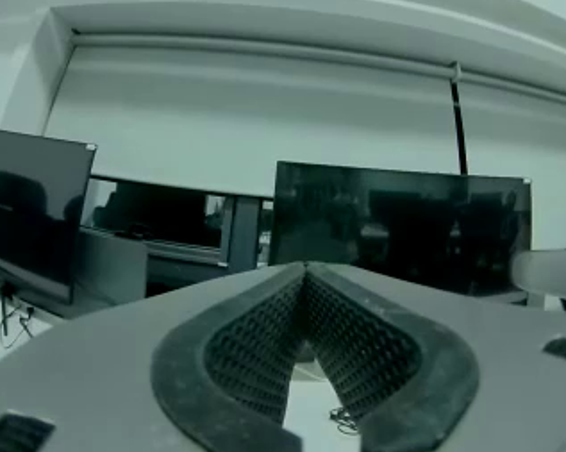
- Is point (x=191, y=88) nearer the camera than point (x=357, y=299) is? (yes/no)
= No.
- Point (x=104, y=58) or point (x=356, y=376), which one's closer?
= point (x=356, y=376)
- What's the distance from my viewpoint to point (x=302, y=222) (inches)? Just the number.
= 19.4
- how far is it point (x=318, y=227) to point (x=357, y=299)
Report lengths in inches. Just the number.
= 16.2
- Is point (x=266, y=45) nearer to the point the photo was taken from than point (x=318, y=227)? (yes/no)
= No.
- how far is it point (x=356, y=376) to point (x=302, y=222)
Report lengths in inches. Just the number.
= 16.2
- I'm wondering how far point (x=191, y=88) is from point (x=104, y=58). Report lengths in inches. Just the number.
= 17.5
